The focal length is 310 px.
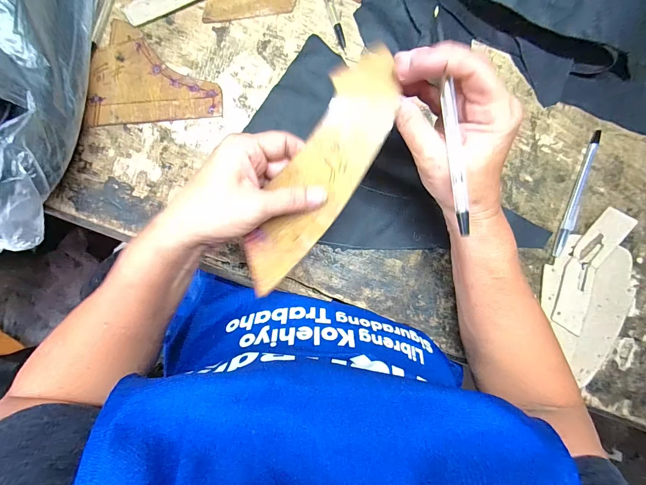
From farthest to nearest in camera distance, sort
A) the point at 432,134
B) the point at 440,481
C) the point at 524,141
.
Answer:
1. the point at 524,141
2. the point at 432,134
3. the point at 440,481

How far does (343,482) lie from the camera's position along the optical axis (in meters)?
0.161

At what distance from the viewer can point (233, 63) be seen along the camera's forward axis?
1.039 feet

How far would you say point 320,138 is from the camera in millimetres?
227

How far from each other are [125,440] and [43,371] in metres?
0.137

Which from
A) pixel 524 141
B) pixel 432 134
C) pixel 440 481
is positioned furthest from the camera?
pixel 524 141

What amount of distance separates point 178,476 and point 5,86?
0.286 m

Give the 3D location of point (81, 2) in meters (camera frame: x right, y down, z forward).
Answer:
(-0.221, -0.219, 0.282)

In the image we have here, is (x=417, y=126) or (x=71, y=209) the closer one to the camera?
(x=417, y=126)

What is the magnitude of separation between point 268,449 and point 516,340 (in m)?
0.202

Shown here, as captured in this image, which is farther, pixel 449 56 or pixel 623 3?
pixel 623 3

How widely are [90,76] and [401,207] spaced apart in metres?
0.332

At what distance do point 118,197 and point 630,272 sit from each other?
1.822 ft

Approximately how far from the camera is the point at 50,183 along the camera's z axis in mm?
262

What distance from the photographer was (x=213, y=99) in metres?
0.313

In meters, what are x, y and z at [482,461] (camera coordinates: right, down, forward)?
(0.090, 0.124, 0.174)

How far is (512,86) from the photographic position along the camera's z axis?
33.8 centimetres

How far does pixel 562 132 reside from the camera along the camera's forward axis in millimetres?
341

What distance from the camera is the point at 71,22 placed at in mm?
273

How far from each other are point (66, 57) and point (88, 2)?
0.215 ft

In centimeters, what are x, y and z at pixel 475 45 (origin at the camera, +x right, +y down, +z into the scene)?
(16.5, -21.3, 33.4)

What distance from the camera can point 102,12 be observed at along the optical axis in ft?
0.974

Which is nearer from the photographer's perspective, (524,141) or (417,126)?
(417,126)
